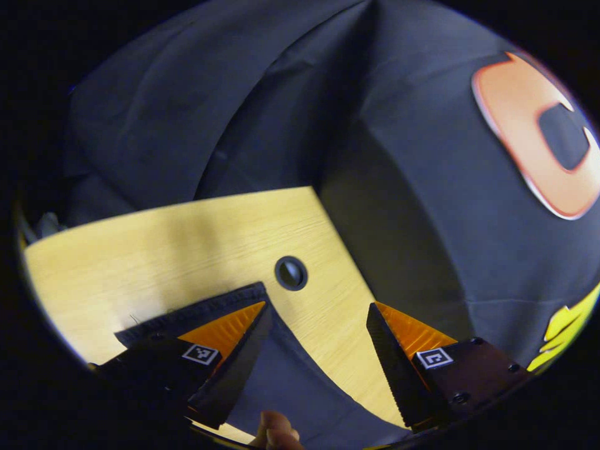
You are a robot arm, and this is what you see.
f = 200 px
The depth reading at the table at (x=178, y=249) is 24 centimetres.
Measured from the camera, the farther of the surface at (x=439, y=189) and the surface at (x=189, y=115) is the surface at (x=189, y=115).
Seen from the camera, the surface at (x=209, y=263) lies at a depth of 26 centimetres.
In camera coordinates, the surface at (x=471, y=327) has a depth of 23 centimetres.
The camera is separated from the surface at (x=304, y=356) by 26 centimetres.
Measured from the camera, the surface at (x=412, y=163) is 25 centimetres away.
